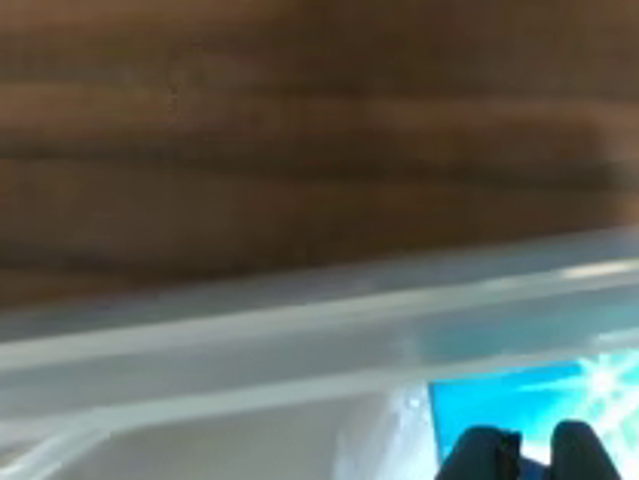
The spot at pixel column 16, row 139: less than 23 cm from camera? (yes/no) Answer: Yes
